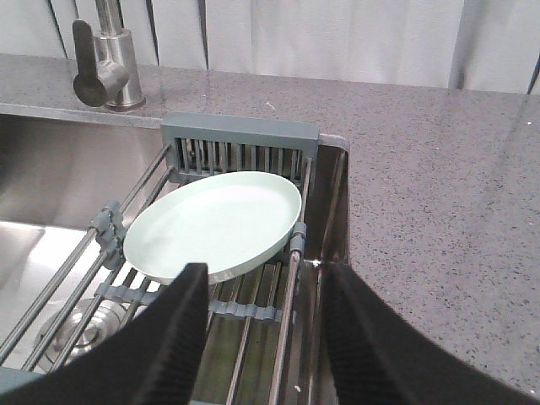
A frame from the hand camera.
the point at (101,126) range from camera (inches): 21.6
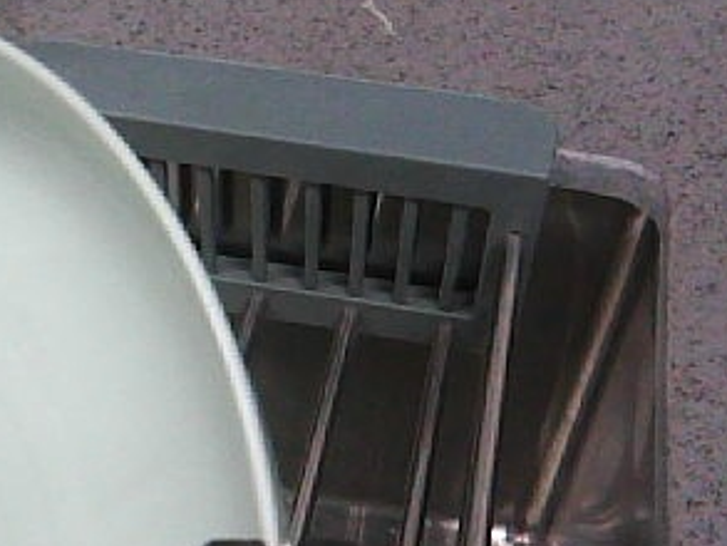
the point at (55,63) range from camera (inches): 17.0
